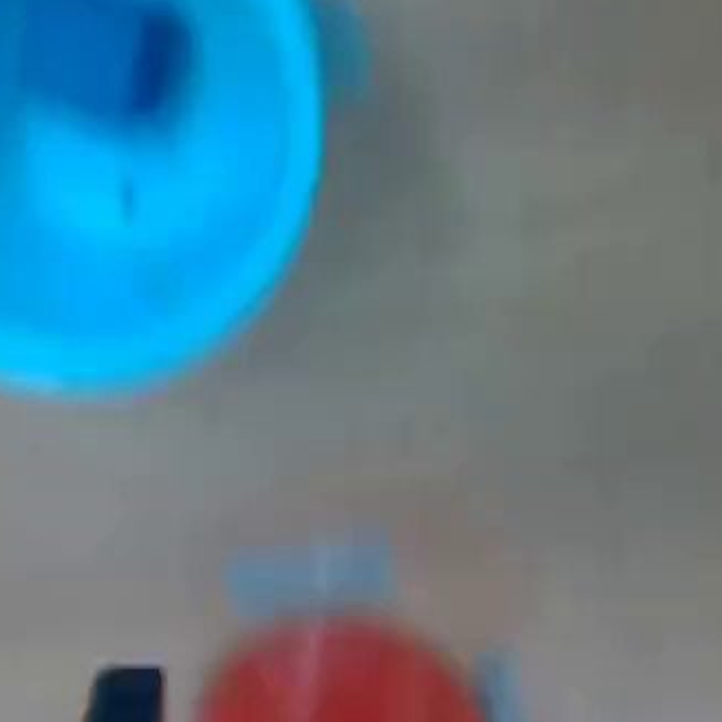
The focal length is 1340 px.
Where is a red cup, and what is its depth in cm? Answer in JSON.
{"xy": [314, 685], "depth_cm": 32.2}
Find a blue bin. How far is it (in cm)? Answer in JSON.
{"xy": [56, 237], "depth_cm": 31.3}
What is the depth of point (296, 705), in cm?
31.4
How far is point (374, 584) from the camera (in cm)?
34.2
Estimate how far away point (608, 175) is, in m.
0.304
